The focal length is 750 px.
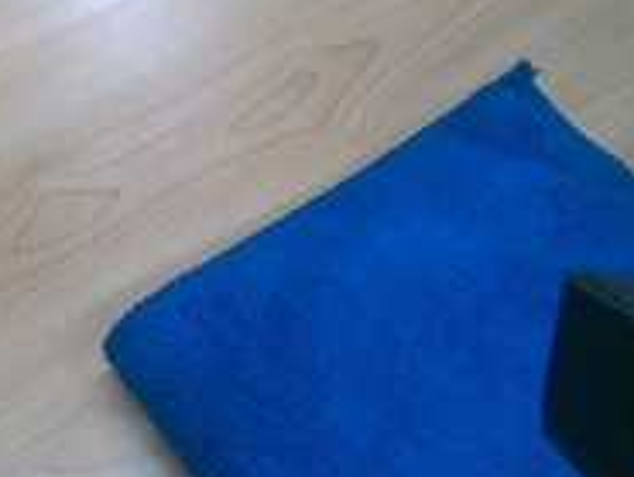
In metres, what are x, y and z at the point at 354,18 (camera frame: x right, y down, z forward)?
(0.010, -0.070, 0.248)

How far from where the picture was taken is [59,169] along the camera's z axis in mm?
192

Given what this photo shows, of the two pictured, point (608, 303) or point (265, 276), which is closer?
point (608, 303)

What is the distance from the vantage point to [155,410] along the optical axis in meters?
0.151

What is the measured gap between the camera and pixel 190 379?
0.503ft

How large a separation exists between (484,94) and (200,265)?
0.095 meters

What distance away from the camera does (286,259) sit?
17.8cm

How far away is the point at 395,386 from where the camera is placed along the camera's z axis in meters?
0.173

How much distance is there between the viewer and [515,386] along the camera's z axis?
0.181 m

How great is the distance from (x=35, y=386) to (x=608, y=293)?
117 mm

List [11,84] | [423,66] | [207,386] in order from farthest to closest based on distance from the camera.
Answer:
[423,66] > [11,84] > [207,386]

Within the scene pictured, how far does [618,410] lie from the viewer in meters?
0.091

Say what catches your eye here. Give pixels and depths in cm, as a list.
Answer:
- cloth (392, 368): 17.6 cm

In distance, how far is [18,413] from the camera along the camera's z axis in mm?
152

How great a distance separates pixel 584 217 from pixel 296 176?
0.074 meters

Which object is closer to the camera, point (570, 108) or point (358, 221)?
point (358, 221)

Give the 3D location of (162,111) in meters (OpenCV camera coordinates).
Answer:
(-0.045, -0.036, 0.210)

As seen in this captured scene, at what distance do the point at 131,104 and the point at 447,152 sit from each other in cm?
8.7
